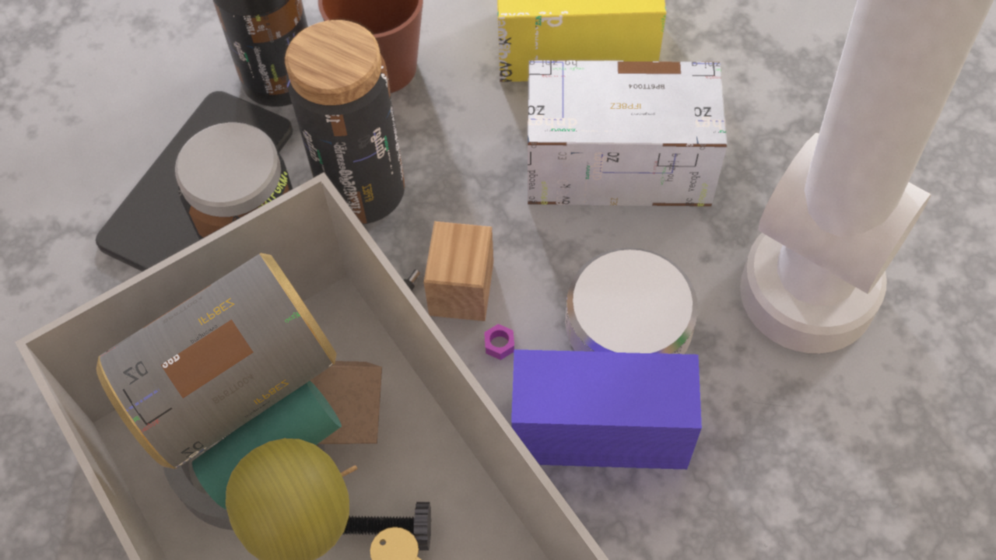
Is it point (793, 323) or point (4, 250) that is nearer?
point (793, 323)

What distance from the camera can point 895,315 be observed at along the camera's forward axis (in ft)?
2.575

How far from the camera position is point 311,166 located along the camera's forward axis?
784 mm

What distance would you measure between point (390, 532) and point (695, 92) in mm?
351

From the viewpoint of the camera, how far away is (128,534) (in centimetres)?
60.5

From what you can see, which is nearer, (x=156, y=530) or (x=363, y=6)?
(x=156, y=530)

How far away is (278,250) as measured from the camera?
732mm

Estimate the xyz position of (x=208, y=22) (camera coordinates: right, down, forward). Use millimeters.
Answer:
(-229, -204, 923)

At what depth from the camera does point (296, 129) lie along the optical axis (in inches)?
34.25

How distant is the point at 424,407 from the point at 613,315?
136 millimetres

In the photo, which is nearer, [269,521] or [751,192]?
[269,521]

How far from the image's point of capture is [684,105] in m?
0.779

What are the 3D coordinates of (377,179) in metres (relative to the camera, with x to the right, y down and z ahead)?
(-0.081, -0.068, 0.782)

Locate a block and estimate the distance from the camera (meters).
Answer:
[607, 407], 0.681 meters

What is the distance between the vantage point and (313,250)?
75.5cm

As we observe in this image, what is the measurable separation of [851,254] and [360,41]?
319 millimetres

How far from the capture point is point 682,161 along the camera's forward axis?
2.563 feet

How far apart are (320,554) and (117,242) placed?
318mm

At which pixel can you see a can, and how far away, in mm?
[214,362], 606 mm
